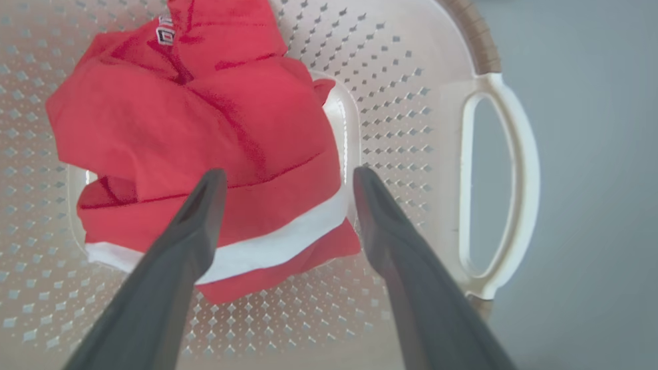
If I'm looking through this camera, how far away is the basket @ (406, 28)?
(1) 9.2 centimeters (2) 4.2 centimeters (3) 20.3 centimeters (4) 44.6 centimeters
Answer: (3) 20.3 centimeters
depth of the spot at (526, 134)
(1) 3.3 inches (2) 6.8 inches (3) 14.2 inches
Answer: (2) 6.8 inches
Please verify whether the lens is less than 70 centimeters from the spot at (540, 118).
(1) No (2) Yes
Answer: (2) Yes
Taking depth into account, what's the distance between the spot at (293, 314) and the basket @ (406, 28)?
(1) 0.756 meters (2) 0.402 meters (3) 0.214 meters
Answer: (3) 0.214 meters
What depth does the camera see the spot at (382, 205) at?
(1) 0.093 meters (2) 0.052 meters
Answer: (1) 0.093 meters
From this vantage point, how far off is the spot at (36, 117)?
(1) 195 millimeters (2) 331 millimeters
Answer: (1) 195 millimeters
